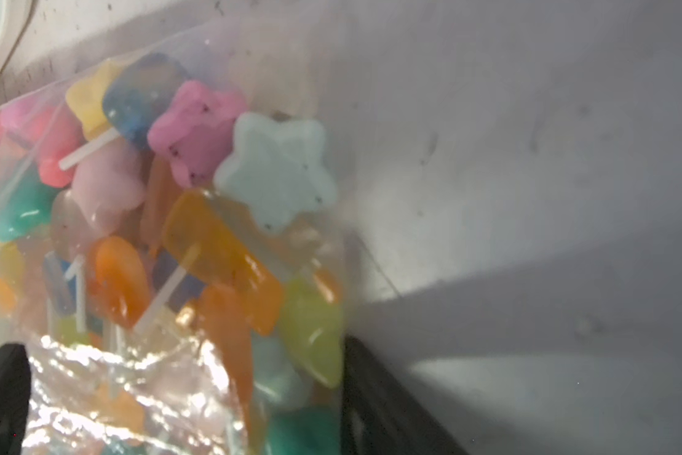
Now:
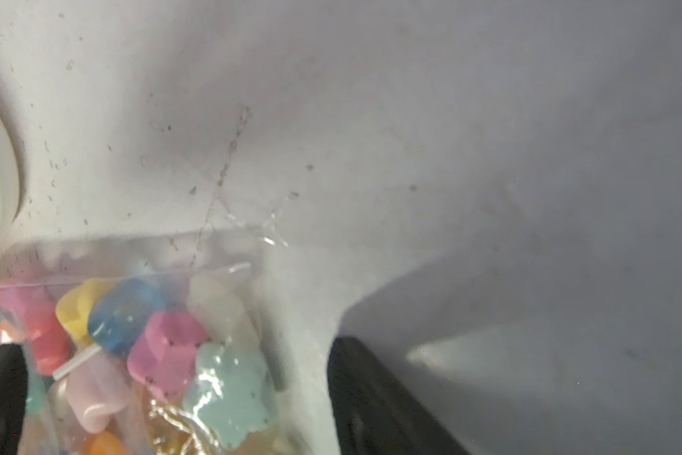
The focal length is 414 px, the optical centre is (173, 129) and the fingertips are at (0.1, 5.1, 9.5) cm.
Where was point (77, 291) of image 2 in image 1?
[92, 75]
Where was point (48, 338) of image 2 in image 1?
[54, 135]
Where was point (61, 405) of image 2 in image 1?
[67, 209]
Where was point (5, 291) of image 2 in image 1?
[10, 107]
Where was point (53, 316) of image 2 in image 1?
[62, 105]
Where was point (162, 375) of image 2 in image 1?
[190, 149]
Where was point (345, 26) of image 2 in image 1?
out of view
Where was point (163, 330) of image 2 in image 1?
[195, 97]
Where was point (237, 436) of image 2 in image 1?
[279, 215]
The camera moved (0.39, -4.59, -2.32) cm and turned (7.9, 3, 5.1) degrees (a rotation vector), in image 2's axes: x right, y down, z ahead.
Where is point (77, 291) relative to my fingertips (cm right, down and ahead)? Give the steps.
Same point in image 1: (92, 75)
Lens distortion: small, but non-square pixels can throw off triangulation
Estimated depth ≈ 14.7 cm
Right of the camera ≈ -3.4 cm
Down from the camera ≈ 5.4 cm
From the fingertips = (right, down, depth) - fingertips = (-3.4, 5.4, 14.7) - (0.1, 5.1, 9.5) = (-3.5, 0.3, 5.2) cm
Between the fingers? no
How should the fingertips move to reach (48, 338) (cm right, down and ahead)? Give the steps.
Same point in image 1: (54, 135)
Lens distortion: small, but non-square pixels can throw off triangulation
Estimated depth ≈ 15.3 cm
Right of the camera ≈ -4.6 cm
Down from the camera ≈ 7.2 cm
From the fingertips = (right, down, depth) - fingertips = (-4.6, 7.2, 15.3) - (0.1, 5.1, 9.5) = (-4.7, 2.1, 5.8) cm
Between the fingers? no
